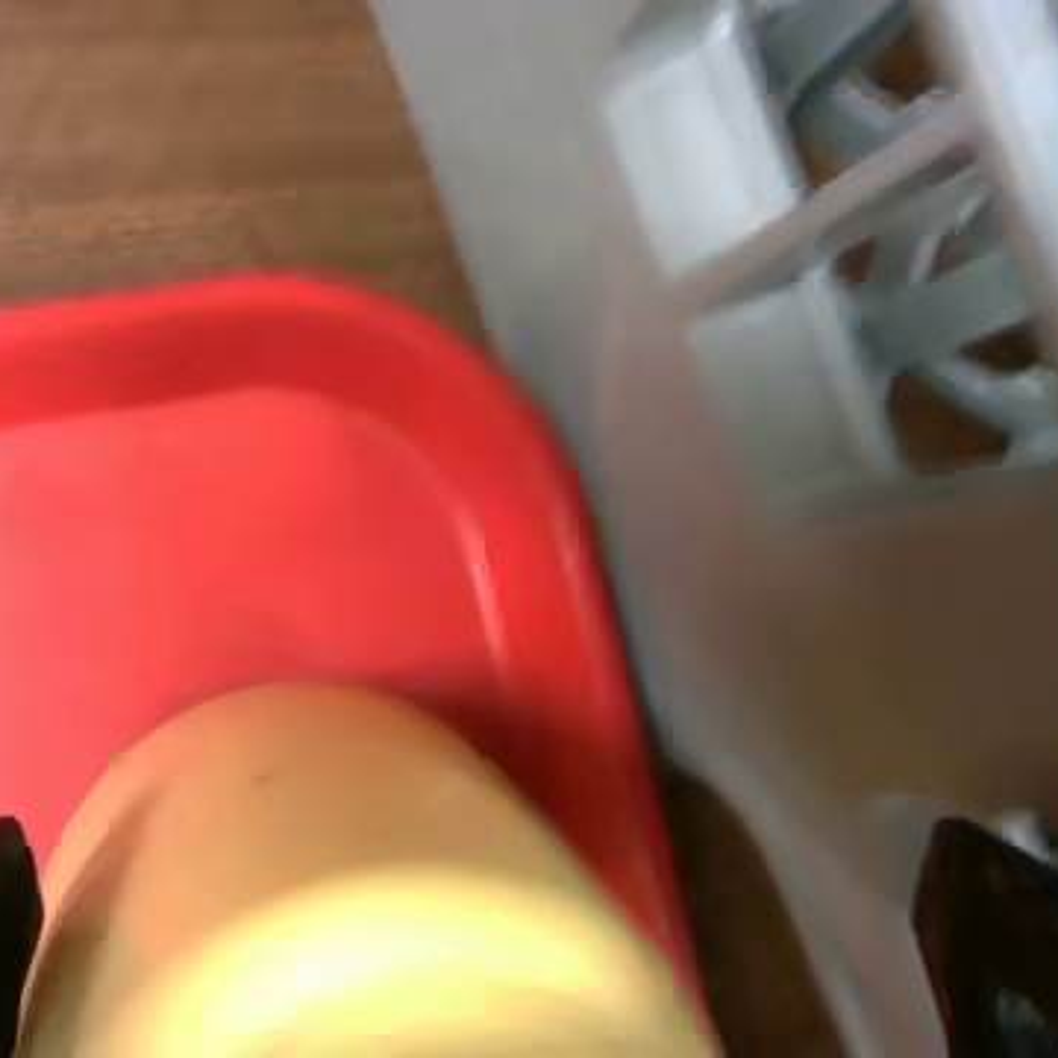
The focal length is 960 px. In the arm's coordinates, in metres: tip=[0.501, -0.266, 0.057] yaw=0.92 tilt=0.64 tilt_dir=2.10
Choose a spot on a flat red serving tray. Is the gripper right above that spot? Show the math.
Flat red serving tray: pixel (133, 504)
Spot straight below the gripper: (478, 868)
Error right in the picture: about -0.039 m
Error up in the picture: about 0.043 m
Picture right, in the arm's axes = (cos(yaw), sin(yaw)) = (cos(0.92), sin(0.92)) = (0.606, 0.796)
Picture up, in the arm's axes = (-sin(yaw), cos(yaw)) = (-0.796, 0.606)
Move = error right * picture right + error up * picture up = -0.039 * (0.606, 0.796) + 0.043 * (-0.796, 0.606) = (-0.058, -0.005) m
New position = tip + move = (0.501, -0.266) + (-0.058, -0.005) = (0.443, -0.271) m
Distance to move = sqrt((-0.058)^2 + (-0.005)^2) = 0.058 m
Lined up (within 0.02 m)? 0.058 >= 0.02, so no
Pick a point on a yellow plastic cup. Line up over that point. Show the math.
Yellow plastic cup: pixel (327, 865)
Spot straight below the gripper: (478, 868)
Error right in the picture: about -0.017 m
Error up in the picture: about 0.004 m
Picture right, in the arm's axes = (cos(yaw), sin(yaw)) = (cos(0.92), sin(0.92)) = (0.606, 0.796)
Picture up, in the arm's axes = (-sin(yaw), cos(yaw)) = (-0.796, 0.606)
Move = error right * picture right + error up * picture up = -0.017 * (0.606, 0.796) + 0.004 * (-0.796, 0.606) = (-0.013, -0.011) m
New position = tip + move = (0.501, -0.266) + (-0.013, -0.011) = (0.488, -0.277) m
Distance to move = sqrt((-0.013)^2 + (-0.011)^2) = 0.017 m
Lined up before the move (within 0.02 m)? 0.017 < 0.02, so yes
